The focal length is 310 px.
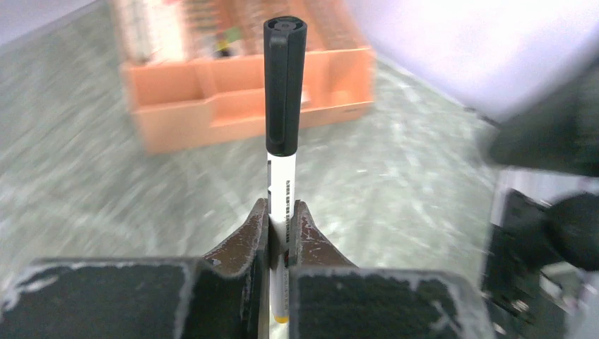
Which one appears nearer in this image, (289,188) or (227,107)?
(289,188)

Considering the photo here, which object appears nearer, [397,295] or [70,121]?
[397,295]

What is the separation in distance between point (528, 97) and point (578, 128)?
0.55m

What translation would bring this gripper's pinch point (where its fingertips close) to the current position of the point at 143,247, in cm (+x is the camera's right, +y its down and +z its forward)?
(-16.5, 6.6, 18.3)

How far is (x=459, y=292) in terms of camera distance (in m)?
0.03

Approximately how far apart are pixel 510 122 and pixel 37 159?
0.45 m

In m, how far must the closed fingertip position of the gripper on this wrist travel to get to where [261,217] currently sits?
0.04

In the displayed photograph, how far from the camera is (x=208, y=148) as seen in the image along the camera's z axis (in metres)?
0.41

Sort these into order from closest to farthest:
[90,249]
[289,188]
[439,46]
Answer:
[289,188]
[90,249]
[439,46]

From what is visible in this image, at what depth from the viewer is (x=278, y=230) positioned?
0.367ft

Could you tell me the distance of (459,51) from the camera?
0.56 meters

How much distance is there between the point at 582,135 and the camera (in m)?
0.12

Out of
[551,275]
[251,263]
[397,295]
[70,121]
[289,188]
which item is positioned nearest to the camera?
[397,295]

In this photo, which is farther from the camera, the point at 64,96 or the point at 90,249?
the point at 64,96

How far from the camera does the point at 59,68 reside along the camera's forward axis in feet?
1.37

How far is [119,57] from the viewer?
0.45 meters

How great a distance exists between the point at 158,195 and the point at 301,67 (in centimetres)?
32.9

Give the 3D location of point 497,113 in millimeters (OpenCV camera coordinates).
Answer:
(400, -117, 607)

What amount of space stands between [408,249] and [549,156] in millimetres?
306

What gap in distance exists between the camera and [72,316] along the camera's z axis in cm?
3.1

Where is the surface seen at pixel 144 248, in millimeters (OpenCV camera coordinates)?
(-169, 85, 332)

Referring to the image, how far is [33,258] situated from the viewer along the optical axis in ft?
1.00

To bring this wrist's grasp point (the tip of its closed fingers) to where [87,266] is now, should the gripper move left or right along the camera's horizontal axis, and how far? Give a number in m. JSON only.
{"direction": "left", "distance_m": 0.018}

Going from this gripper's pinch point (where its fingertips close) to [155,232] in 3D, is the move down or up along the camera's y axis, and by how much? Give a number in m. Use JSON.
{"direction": "down", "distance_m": 0.052}

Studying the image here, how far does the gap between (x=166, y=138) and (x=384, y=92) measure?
376 millimetres

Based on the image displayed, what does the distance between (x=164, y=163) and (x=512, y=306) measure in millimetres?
486

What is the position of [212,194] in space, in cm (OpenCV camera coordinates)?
(-10.8, 2.9, 38.1)
